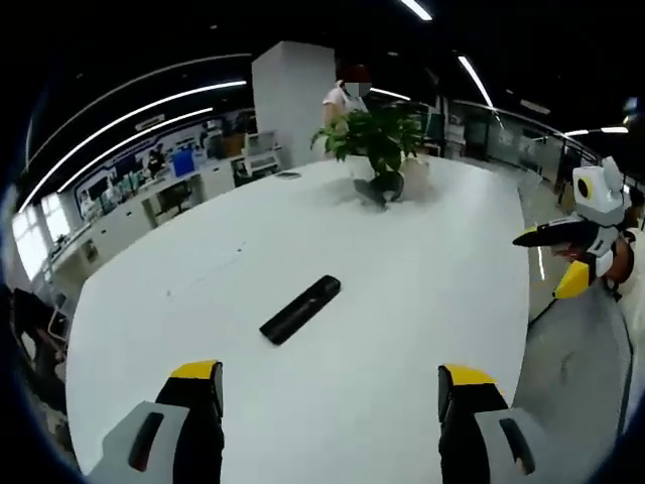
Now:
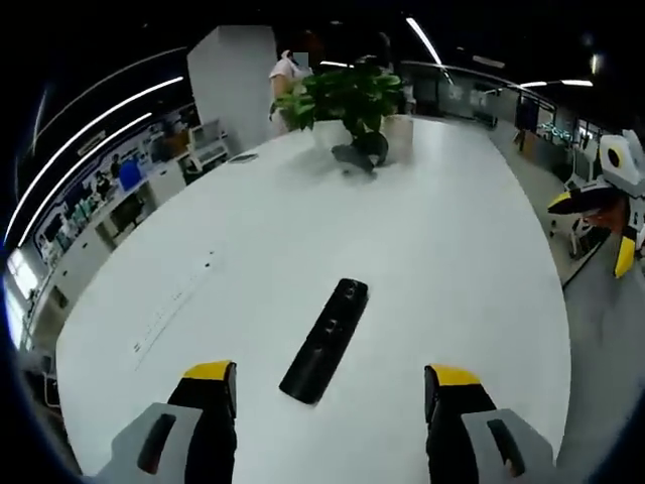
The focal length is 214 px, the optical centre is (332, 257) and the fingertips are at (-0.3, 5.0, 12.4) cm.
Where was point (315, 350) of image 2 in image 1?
[294, 312]
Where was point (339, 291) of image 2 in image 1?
[320, 282]
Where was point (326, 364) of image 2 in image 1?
[297, 322]
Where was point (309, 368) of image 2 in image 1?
[284, 321]
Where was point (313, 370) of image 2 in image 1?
[286, 323]
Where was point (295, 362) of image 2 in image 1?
[277, 316]
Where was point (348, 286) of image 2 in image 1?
[328, 280]
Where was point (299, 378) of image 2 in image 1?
[276, 327]
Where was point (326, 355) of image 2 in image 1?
[297, 316]
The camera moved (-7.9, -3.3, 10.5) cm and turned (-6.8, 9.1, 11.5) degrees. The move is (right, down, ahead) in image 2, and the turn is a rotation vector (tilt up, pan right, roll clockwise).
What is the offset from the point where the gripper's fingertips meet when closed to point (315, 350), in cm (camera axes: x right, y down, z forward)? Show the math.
Same point in image 1: (294, 312)
Lens distortion: small
With the camera's turn undone = (294, 312) rotated by (6.8, -9.1, -11.5) degrees = (269, 297)
Shift in y = 297 - 350 = -53 px
Pixels from centre = 297 - 257 = 40 px
Depth = (focal length · move down - pixels from centre · move ahead) / shift = (214 · (-3.3) - 40 · 10.5) / (-53) = (-706.2 - 420) / (-53) = -1126.2 / (-53) = 21.2 cm
Right of the camera ≈ -1.8 cm
Down from the camera ≈ 9.9 cm
Offset = (right, down, depth) - fingertips = (-1.8, 9.9, 21.2) - (-0.3, 5.0, 12.4) = (-1.5, 4.9, 8.8) cm
Between the fingers? no
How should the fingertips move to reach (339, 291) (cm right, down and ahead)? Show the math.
Same point in image 1: (320, 282)
Lens distortion: small
With the camera's turn undone = (320, 282) rotated by (6.8, -9.1, -11.5) degrees = (289, 262)
Shift in x = 289 - 339 = -50 px
Pixels from centre = 289 - 332 = -43 px
Depth = (focal length · move right - pixels from centre · move ahead) / shift = (214 · (-7.9) - (-43) · 10.5) / (-50) = (-1690.6 - (-451.5)) / (-50) = -1239.1 / (-50) = 24.8 cm
Right of the camera = (x - centre x) · depth / focal length = (339 - 332) · 24.8 / 214 = 0.8 cm
Down from the camera = (y - centre y) · depth / focal length = (291 - 257) · 24.8 / 214 = 3.9 cm
Offset = (right, down, depth) - fingertips = (0.8, 3.9, 24.8) - (-0.3, 5.0, 12.4) = (1.1, -1.1, 12.4) cm
Between the fingers? no
